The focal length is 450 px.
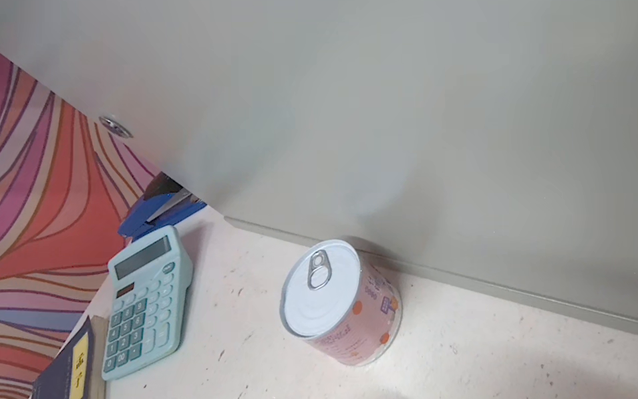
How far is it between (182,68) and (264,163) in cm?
8.5

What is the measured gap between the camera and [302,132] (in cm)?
24.5

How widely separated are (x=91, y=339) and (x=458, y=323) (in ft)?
1.573

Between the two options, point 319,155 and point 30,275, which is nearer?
point 319,155

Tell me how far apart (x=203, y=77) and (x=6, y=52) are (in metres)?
0.239

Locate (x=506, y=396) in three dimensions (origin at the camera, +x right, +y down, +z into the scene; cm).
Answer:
(12.0, 11.8, 26.4)

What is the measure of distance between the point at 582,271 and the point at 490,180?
0.251 ft

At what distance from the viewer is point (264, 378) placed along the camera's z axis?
40.7 centimetres

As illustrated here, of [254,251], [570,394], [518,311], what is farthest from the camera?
[254,251]

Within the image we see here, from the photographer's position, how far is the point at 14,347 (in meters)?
0.714

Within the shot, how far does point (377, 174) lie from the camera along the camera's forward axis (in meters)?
0.239

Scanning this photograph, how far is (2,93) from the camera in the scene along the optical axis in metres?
0.686

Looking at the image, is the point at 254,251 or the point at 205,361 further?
the point at 254,251

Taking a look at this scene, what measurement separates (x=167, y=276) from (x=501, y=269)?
41.0cm

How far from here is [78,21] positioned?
272mm

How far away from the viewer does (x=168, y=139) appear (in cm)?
38.7

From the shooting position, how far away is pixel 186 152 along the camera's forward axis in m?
0.394

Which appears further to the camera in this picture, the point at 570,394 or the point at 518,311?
the point at 518,311

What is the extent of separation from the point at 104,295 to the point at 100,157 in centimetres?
20.5

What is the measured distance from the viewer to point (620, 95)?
113 mm

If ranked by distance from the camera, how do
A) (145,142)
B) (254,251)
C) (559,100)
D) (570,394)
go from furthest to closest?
(254,251) > (145,142) > (570,394) > (559,100)

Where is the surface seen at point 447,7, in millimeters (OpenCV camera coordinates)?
(36, -49, 123)

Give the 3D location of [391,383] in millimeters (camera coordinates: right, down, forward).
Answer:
(55, 128, 323)
